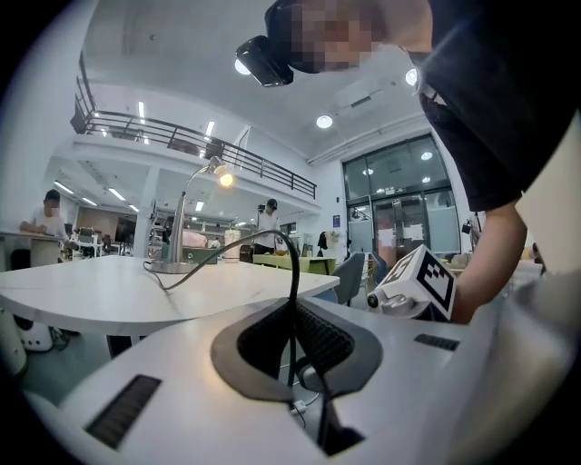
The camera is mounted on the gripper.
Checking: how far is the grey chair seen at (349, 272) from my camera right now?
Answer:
about 0.93 m
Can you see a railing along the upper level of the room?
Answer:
Yes, there is.
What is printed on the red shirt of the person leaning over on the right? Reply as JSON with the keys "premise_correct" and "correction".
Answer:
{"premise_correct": false, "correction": "The shirt of the person leaning over on the right is dark, not red."}
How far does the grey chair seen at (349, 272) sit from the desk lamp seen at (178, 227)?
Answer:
about 1.01 m
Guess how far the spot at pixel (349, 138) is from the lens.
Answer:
about 4.21 m
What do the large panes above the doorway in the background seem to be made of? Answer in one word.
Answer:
Glass
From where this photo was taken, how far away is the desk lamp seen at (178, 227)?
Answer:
about 0.36 m
